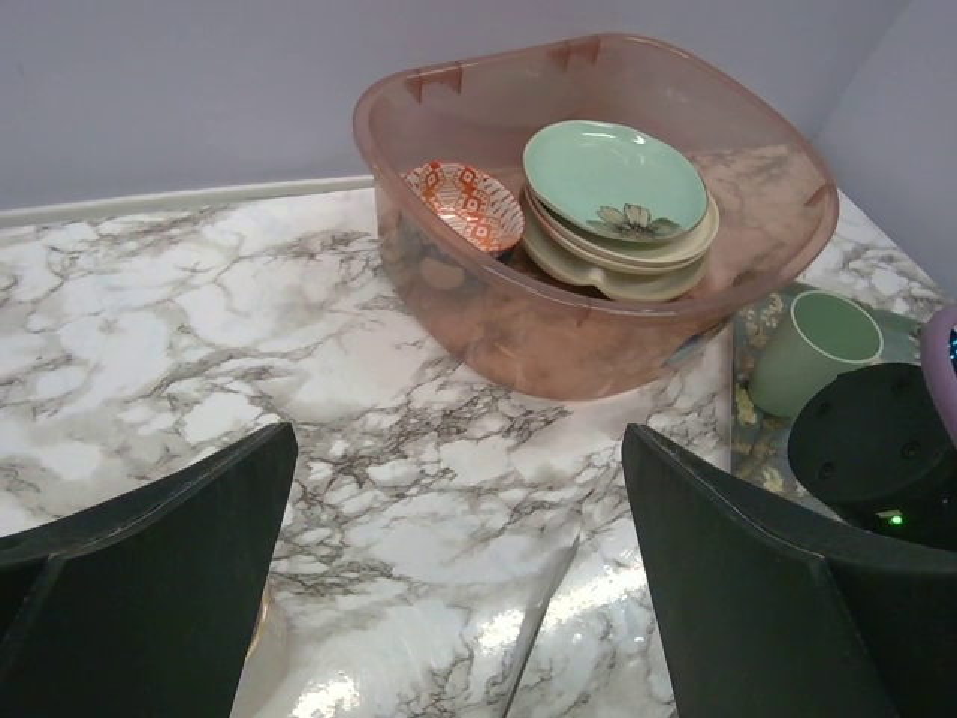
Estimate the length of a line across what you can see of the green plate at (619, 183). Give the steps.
Real span ≈ 19.3 cm
Edge pixels: (526, 151), (704, 211)
Span in the image = √((704 − 526)² + (211 − 151)²) = 188 px
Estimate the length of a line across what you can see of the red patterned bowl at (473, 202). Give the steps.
Real span ≈ 11.4 cm
Edge pixels: (429, 163), (517, 242)
Span in the image = √((517 − 429)² + (242 − 163)²) = 118 px
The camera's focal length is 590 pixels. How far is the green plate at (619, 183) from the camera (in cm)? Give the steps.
Depth = focal length × real span ÷ span in the image = 590 × 19.3 ÷ 188 = 60.6 cm
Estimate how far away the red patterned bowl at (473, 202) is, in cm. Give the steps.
Depth = focal length × real span ÷ span in the image = 590 × 11.4 ÷ 118 = 57.0 cm
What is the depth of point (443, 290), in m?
0.458
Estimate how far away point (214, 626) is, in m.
0.106
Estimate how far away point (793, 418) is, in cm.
55.2
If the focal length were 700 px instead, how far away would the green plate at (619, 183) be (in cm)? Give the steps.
Depth = focal length × real span ÷ span in the image = 700 × 19.3 ÷ 188 = 71.9 cm
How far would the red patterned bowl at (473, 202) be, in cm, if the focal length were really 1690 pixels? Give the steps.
Depth = focal length × real span ÷ span in the image = 1690 × 11.4 ÷ 118 = 163.3 cm
